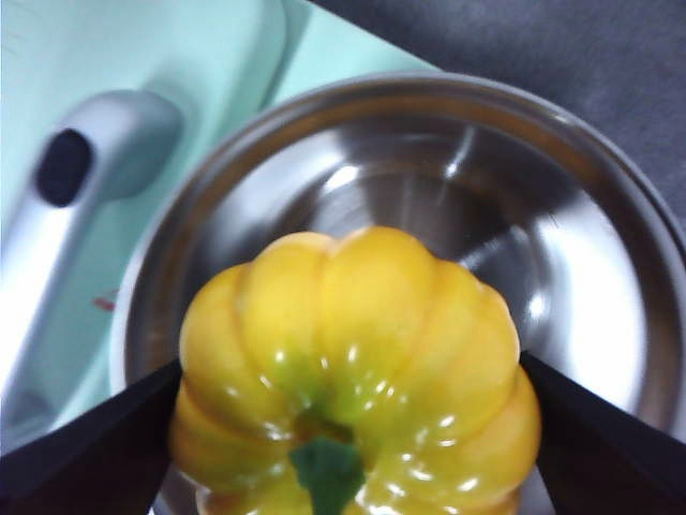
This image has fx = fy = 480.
<question>In this picture, how far from the camera is the pumpkin at 354,354? Roughly is fine. Say it as you would aloud.</question>
<answer>Nine centimetres.</answer>
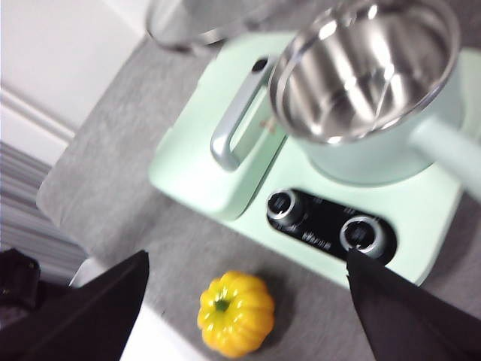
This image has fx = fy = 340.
<question>In this picture, how far from the camera is the pumpkin at 234,313? Roughly is fine. Say it as you would aloud.</question>
<answer>Thirty-four centimetres.</answer>
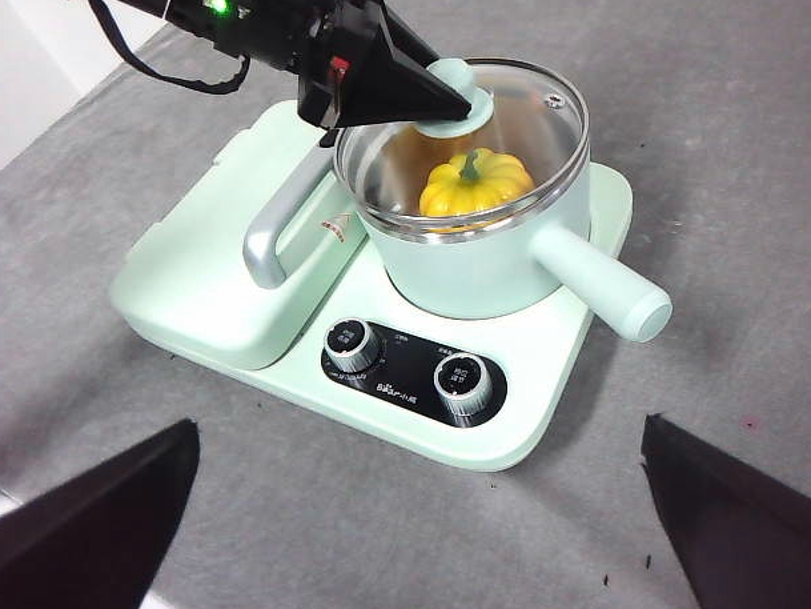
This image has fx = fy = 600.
<question>In this picture, how far from the camera is the pumpkin at 474,184? Roughly is fine. Say it as you would aloud.</question>
<answer>Forty centimetres.</answer>
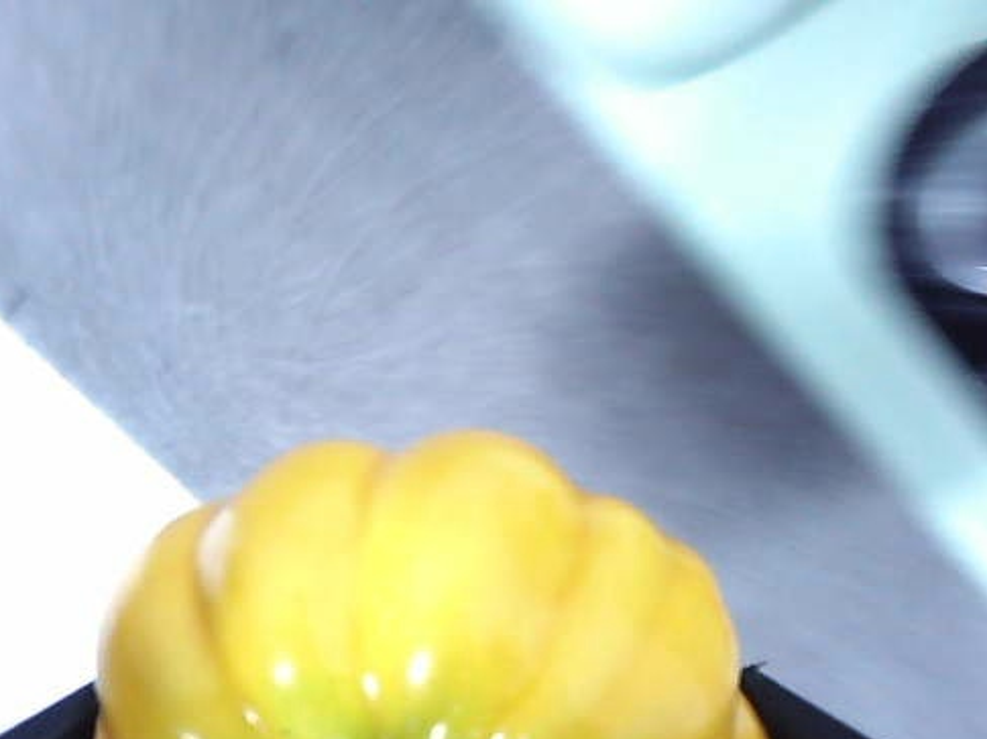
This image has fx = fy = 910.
<question>In this picture, how far from the camera is the pumpkin at 426,703? Roughly is fine. Say it as you would aloud.</question>
<answer>Nine centimetres.</answer>
